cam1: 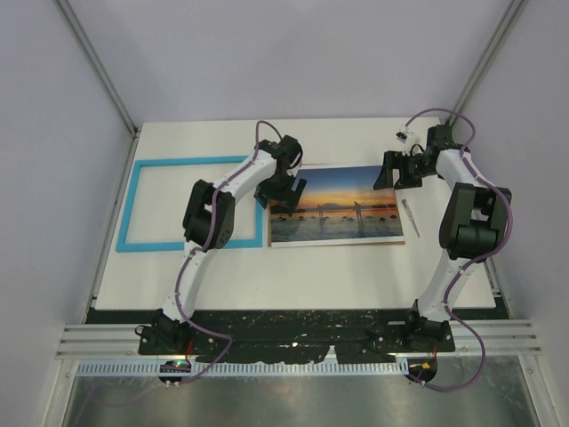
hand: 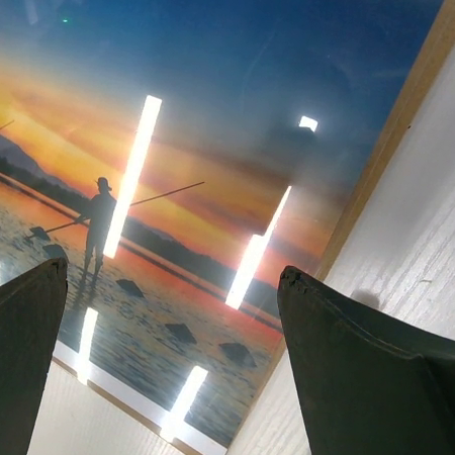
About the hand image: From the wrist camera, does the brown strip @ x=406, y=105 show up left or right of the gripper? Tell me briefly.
Should be right.
